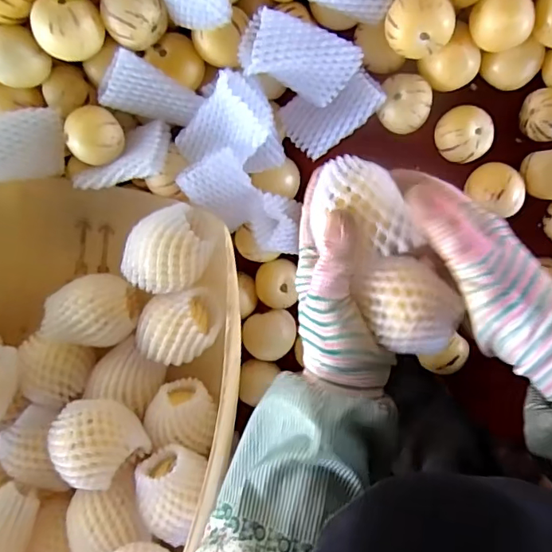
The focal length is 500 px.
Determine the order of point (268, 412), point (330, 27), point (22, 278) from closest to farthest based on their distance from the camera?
1. point (268, 412)
2. point (330, 27)
3. point (22, 278)

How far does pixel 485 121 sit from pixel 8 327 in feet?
1.65

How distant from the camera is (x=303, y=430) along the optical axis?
0.31 m

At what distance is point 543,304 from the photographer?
0.28 m

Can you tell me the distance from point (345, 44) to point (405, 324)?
227 millimetres

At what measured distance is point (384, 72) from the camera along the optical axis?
0.42 metres

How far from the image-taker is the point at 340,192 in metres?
0.32

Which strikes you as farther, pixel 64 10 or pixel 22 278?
pixel 22 278

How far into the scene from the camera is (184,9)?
37.6cm

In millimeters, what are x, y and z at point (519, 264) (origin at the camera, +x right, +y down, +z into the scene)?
(142, -7, 284)

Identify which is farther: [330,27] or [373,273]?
[330,27]

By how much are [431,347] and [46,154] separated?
35.3 cm

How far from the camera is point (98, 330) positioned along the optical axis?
1.426ft

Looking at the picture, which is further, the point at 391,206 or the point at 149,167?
the point at 149,167

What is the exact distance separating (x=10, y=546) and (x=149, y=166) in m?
0.33

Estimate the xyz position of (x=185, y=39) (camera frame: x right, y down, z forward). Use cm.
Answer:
(-7.7, -20.2, 42.1)

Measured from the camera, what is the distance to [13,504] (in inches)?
17.46

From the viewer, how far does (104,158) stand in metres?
0.44

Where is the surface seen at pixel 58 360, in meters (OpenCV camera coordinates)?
(-0.188, 0.072, 0.463)

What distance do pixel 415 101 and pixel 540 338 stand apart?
227mm

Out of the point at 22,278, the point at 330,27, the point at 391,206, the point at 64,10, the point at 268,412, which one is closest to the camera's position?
the point at 391,206

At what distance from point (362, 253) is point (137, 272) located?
0.647 ft

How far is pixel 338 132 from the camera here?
42.3cm
